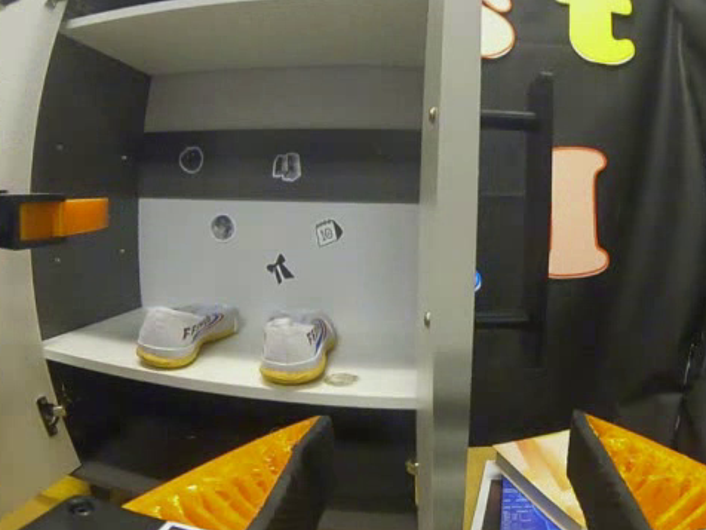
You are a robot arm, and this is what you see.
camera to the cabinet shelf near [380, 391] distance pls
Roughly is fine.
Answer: 464mm
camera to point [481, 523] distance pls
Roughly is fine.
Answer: 559mm
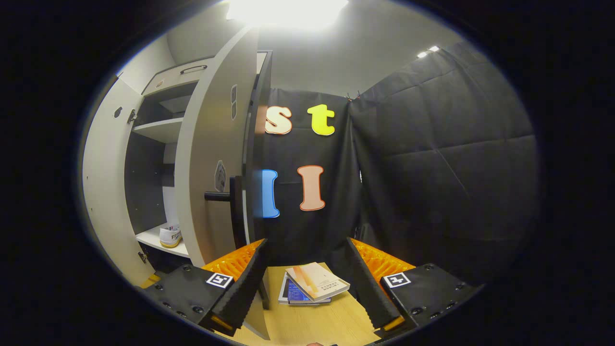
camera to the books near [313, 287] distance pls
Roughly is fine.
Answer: 434mm
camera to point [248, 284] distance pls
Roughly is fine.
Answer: 72mm
